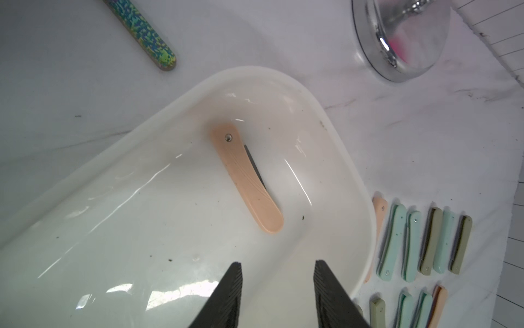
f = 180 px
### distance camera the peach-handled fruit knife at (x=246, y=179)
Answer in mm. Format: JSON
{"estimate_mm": 154}

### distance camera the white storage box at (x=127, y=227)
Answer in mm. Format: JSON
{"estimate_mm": 125}

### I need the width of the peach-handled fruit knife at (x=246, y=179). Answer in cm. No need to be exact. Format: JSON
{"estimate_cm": 2}

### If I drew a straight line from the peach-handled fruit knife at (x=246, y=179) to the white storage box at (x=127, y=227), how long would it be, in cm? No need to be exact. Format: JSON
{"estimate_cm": 9}

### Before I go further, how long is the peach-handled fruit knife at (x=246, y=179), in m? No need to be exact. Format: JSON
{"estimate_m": 0.10}

